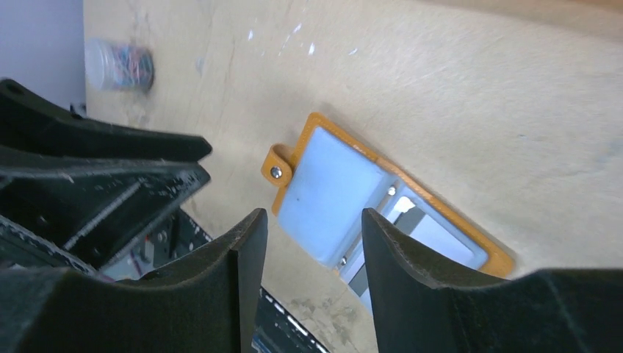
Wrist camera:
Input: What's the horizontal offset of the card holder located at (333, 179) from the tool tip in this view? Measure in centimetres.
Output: 1.3 centimetres to the right
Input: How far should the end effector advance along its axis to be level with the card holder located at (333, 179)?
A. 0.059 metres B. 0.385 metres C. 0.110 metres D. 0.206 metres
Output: A.
